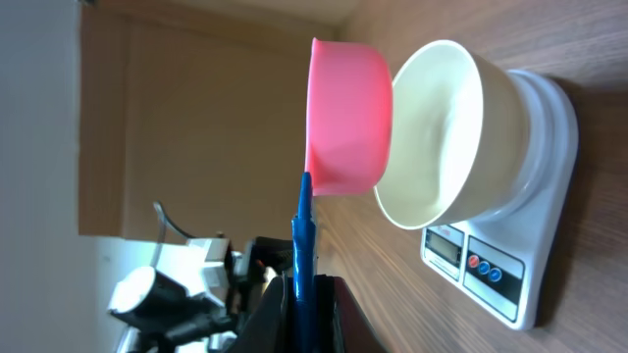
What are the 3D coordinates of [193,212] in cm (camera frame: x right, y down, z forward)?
(-38.8, 12.1, 105.4)

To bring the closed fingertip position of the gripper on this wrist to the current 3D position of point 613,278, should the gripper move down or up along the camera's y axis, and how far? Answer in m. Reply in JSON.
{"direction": "down", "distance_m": 0.035}

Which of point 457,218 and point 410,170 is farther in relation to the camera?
point 410,170

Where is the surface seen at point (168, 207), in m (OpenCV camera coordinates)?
(-0.468, 0.104, 1.042)

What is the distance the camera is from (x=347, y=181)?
0.136 metres

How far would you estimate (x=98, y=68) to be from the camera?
0.934 m

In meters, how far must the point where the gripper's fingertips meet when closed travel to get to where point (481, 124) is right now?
0.174

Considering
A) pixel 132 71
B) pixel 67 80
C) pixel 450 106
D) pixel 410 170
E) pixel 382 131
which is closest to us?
pixel 382 131

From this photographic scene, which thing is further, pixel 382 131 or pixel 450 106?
pixel 450 106

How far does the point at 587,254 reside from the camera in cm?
23.0

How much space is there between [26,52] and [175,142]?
1.788 m

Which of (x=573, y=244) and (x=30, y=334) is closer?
(x=573, y=244)

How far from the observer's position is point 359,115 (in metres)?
0.129

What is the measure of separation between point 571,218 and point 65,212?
2.757m

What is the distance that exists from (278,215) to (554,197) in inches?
36.02

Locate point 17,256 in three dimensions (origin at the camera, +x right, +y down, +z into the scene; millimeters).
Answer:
(-2077, 570, 2229)

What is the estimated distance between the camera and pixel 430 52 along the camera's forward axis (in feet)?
0.939

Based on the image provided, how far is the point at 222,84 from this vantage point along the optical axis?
0.975m

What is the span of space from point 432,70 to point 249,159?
79.7 centimetres

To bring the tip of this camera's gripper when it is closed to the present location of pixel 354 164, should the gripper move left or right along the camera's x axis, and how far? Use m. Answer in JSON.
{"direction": "right", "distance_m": 0.018}

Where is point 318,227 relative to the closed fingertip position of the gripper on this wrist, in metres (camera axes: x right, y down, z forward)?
(0.023, 0.119, 0.845)

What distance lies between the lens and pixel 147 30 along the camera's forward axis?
0.919 m

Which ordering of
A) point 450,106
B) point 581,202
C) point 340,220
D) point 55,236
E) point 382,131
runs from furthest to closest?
1. point 55,236
2. point 340,220
3. point 450,106
4. point 581,202
5. point 382,131

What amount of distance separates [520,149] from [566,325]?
0.452ft

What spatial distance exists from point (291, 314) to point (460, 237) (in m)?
0.297

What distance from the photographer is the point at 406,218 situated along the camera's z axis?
0.308m

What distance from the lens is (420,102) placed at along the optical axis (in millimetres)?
348
